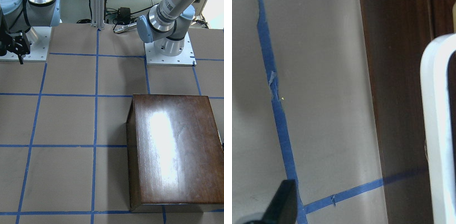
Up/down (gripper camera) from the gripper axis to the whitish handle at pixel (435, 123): Up
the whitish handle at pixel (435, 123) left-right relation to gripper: Right
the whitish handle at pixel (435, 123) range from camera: 140 millimeters
